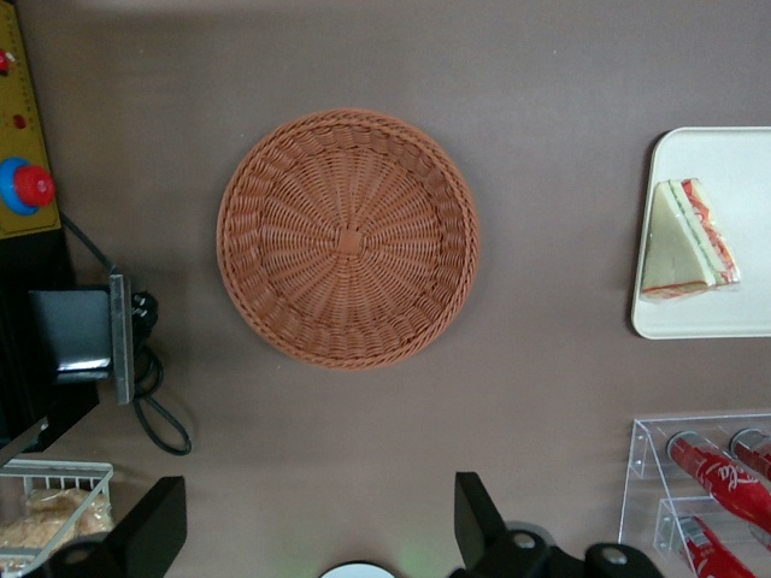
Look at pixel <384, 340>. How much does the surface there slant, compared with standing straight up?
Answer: About 38°
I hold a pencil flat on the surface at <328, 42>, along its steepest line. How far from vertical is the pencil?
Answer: About 90°
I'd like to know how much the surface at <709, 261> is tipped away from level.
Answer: About 44°
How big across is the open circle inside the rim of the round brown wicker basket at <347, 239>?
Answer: About 26.9 centimeters
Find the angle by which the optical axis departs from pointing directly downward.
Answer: About 14°
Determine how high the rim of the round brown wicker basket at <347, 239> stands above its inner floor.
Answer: About 4.6 centimeters
